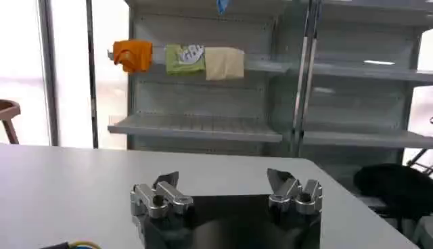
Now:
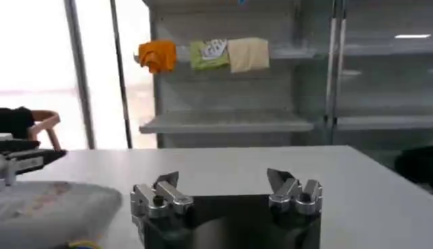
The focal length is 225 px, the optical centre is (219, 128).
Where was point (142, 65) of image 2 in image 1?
[116, 63]
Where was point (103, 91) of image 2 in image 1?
[72, 86]
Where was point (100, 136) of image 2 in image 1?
[65, 133]
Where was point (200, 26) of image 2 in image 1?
[180, 30]
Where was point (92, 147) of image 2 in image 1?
[56, 144]
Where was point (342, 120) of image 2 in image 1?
[308, 134]
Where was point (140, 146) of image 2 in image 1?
[107, 146]
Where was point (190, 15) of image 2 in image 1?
[171, 19]
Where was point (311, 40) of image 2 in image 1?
[285, 56]
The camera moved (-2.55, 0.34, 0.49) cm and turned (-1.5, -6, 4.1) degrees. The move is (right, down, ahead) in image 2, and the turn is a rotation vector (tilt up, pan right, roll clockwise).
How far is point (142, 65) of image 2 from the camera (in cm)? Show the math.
Same point in image 1: (116, 63)
Lens distortion: small
With the camera's turn undone = (116, 63) rotated by (1.5, 6, -4.1) degrees = (138, 66)
Shift in x = 138 - 142 = -4 px, too small to triangulate
Estimated depth ≈ 113.0 cm
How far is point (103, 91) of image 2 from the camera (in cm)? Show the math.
Same point in image 1: (72, 86)
Lens distortion: small
With the camera's turn undone = (72, 86) rotated by (1.5, 6, -4.1) degrees = (100, 92)
Shift in x = 100 - 103 = -3 px, too small to triangulate
Estimated depth ≈ 178.6 cm
